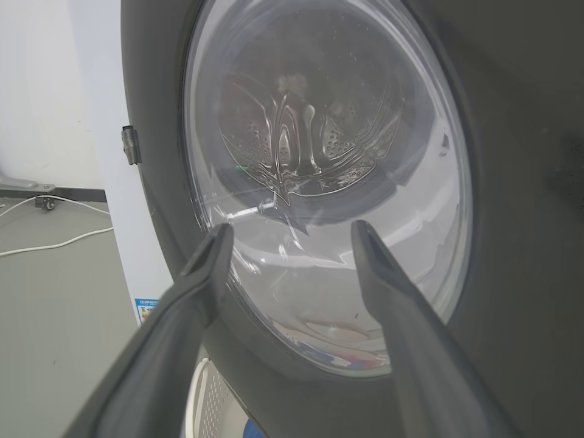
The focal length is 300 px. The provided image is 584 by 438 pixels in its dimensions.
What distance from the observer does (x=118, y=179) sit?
1.399 feet

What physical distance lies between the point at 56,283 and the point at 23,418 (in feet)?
1.15

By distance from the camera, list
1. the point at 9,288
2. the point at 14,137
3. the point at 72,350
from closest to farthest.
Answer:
the point at 72,350, the point at 9,288, the point at 14,137

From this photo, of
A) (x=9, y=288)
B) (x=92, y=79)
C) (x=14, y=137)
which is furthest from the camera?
(x=14, y=137)

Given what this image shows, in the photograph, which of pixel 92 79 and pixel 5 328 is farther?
pixel 5 328

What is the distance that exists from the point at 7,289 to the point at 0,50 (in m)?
0.67

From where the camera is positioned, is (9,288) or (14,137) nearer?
(9,288)

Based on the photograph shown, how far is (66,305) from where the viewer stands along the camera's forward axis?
71.5 cm

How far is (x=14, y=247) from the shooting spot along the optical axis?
0.87 m

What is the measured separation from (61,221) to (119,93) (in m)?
0.85

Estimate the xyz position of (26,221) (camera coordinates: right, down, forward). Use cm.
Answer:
(-86.4, 0.9, 97.5)

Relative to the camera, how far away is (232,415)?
0.53m

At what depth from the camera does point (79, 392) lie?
550 mm

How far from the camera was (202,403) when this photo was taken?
428 millimetres

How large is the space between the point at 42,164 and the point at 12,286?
0.47 m

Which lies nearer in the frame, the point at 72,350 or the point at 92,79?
the point at 92,79

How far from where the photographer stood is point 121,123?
38.2 centimetres

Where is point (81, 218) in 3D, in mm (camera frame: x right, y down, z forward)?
(-703, -1, 1012)

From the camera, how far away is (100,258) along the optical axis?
86.3cm

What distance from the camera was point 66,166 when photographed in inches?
40.19

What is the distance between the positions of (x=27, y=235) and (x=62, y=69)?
0.51 m

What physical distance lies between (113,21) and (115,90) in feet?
0.25

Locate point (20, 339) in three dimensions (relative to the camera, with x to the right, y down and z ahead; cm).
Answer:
(-57.2, 25.5, 63.0)
